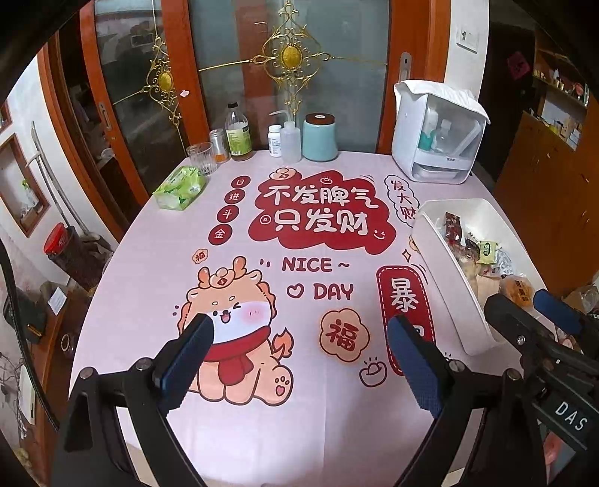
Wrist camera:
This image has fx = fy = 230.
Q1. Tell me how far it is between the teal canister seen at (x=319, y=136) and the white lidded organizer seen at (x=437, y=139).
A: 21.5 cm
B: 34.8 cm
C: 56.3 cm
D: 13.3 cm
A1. B

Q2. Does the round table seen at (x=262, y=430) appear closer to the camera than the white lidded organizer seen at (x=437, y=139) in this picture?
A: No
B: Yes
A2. B

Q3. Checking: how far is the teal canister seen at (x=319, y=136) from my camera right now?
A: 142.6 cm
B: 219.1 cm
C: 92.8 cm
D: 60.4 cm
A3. D

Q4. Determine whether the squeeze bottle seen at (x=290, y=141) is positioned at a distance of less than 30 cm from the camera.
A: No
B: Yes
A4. A

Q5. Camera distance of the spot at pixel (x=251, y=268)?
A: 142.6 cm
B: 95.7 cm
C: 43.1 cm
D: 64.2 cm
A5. C

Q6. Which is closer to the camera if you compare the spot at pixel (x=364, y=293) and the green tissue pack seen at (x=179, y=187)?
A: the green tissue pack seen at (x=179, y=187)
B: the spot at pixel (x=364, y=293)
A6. B

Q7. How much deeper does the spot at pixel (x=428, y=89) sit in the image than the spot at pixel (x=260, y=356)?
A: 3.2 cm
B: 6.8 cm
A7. B

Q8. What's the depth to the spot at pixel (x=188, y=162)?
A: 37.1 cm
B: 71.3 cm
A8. B

